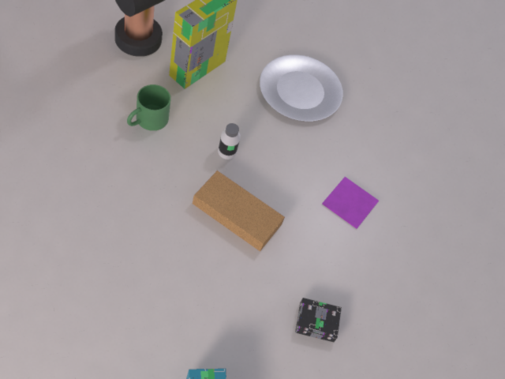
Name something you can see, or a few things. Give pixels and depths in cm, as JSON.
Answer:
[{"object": "mug", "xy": [151, 101], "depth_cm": 168.0}]

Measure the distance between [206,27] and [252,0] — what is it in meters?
0.38

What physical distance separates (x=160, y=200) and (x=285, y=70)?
1.662 feet

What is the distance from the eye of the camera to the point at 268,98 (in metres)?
1.75

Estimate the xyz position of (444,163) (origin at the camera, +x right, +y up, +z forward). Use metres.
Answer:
(0.476, 0.064, 1.749)

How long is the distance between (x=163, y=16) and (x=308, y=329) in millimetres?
918

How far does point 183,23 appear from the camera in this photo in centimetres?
157.4

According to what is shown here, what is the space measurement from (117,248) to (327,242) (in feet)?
1.51

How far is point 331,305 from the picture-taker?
1.47 m

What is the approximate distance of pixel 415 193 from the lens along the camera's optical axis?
1688mm

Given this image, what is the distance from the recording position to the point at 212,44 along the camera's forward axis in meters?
1.69

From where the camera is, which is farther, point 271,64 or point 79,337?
point 271,64

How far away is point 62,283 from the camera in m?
1.43

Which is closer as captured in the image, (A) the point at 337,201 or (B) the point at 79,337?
(B) the point at 79,337

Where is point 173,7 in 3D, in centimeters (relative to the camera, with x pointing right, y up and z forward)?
(-21.1, 48.3, 187.6)

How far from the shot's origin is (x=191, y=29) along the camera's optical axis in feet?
5.14

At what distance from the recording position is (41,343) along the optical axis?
1354 mm
